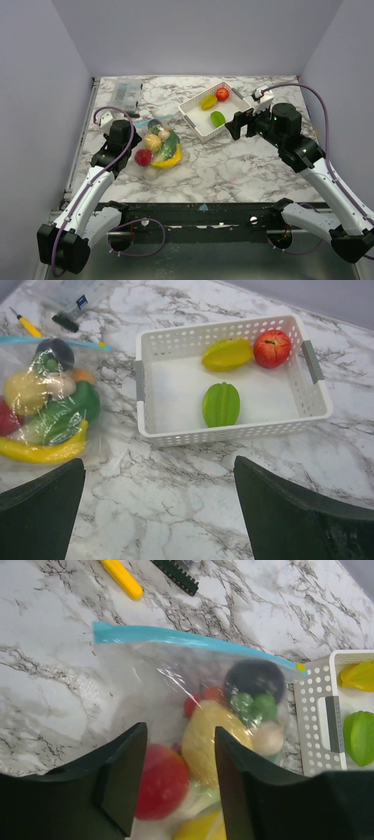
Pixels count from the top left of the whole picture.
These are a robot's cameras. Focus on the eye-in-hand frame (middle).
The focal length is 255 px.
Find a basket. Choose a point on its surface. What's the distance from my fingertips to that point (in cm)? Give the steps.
Where the fingertips would meet: at (157, 462), depth ≈ 14.9 cm
Basket: at (231, 434), depth ≈ 41.7 cm
Forward = object depth − fingertip depth = 41.7 − 14.9 = 26.8 cm
Right of the fingertips ≈ 11.0 cm
Down from the fingertips ≈ -1.2 cm
Straight-line distance = √(forward² + right² + down²) = √(26.8² + 11.0² + (-1.2)²) = 29.0 cm
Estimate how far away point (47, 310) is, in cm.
62.9
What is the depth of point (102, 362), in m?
0.551
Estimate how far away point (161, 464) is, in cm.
45.4
